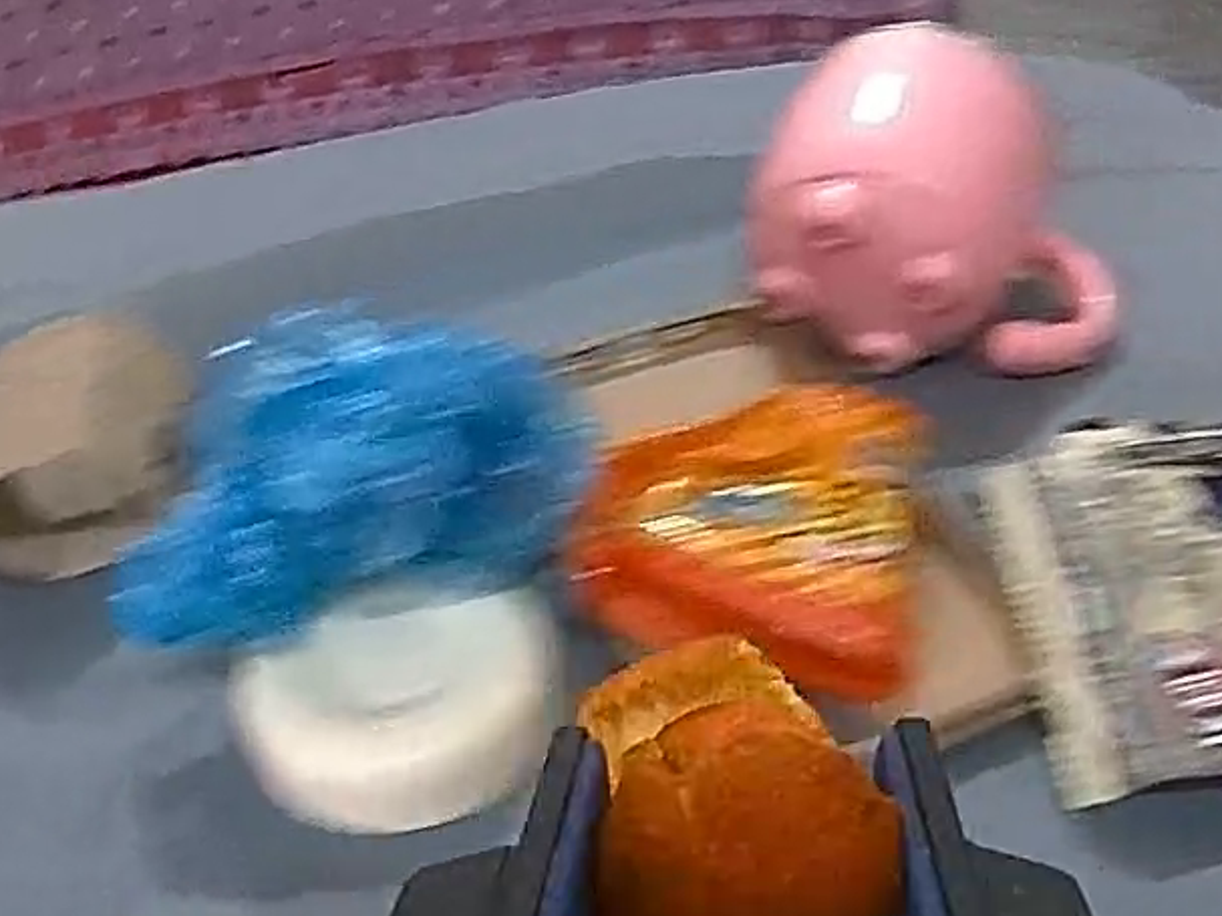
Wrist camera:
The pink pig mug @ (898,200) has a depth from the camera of 28.7 cm.
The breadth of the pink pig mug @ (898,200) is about 7.7 cm.
